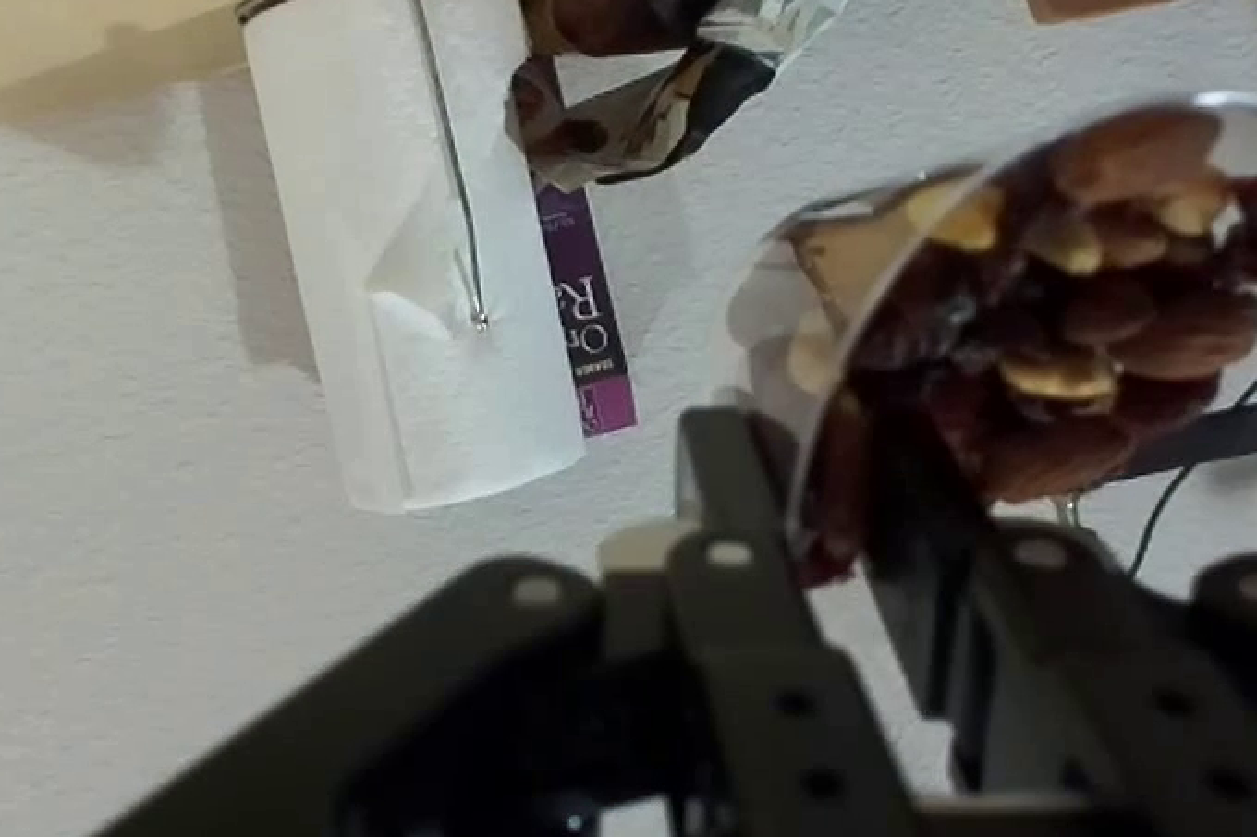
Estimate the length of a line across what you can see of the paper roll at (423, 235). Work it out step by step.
Actual size ~ 13.9 cm
Edge pixels: (293, 264), (535, 212)
Apparent size = sqrt((535 - 293)**2 + (264 - 212)**2) = 248 px
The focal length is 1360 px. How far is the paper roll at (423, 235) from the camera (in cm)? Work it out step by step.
Depth = focal length * actual size / apparent size = 1360 * 13.9 / 248 = 76.2 cm
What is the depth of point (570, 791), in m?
0.122
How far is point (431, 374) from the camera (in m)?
0.746
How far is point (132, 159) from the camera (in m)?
0.974
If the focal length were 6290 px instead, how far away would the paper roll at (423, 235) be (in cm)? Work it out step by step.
Depth = focal length * actual size / apparent size = 6290 * 13.9 / 248 = 352.5 cm
